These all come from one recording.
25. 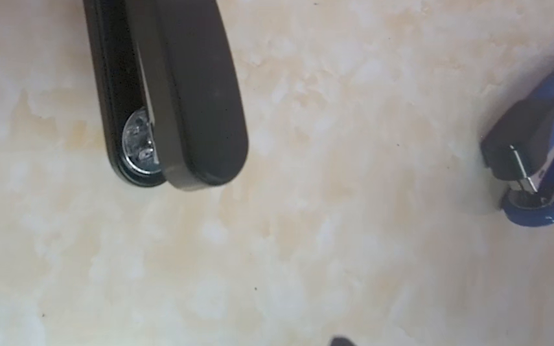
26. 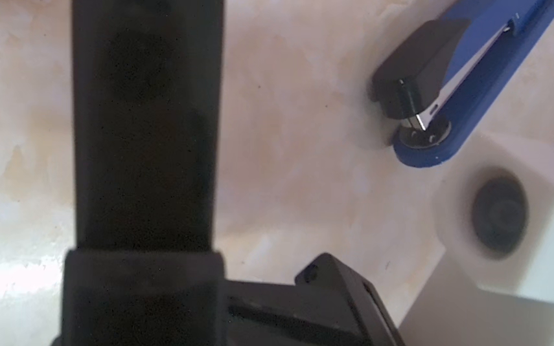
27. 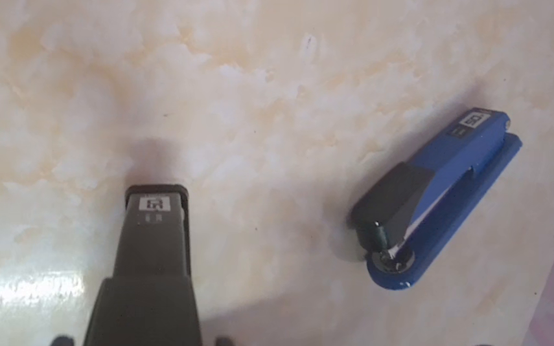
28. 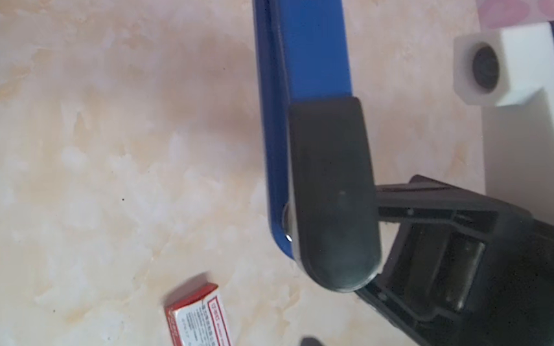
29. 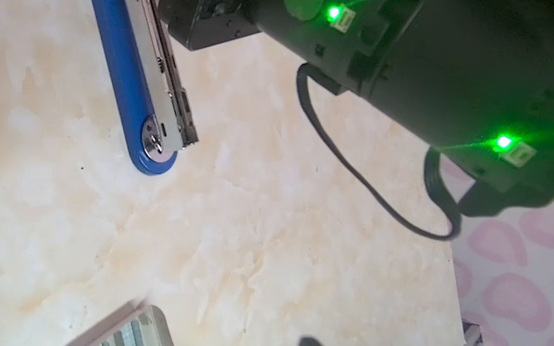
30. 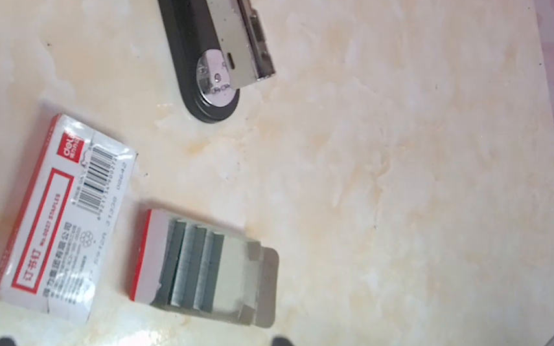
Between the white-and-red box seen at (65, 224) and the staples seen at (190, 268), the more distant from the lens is the staples.
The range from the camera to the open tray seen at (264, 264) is 246 mm.
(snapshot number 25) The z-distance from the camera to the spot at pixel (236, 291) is 242 mm.
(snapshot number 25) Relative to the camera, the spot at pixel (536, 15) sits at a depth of 403 mm.
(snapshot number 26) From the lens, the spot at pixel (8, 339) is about 185 mm away.
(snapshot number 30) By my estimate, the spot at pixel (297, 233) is 284 mm from the camera.
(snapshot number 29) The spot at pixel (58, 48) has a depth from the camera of 212 mm.
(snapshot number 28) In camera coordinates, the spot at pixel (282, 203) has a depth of 195 mm.
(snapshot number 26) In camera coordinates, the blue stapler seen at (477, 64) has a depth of 323 mm.
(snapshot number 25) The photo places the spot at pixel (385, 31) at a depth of 294 mm.
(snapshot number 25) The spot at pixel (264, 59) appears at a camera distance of 236 mm.
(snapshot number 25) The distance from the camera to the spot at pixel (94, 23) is 164 mm.
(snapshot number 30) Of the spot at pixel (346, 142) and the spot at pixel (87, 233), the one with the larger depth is the spot at pixel (346, 142).
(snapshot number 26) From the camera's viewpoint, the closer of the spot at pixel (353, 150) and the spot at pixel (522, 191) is the spot at pixel (522, 191).
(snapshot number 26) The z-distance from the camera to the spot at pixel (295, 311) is 152 mm.
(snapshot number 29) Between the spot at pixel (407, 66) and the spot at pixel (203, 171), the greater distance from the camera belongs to the spot at pixel (203, 171).
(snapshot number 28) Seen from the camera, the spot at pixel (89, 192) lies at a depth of 250 mm.
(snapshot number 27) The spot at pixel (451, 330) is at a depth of 530 mm.
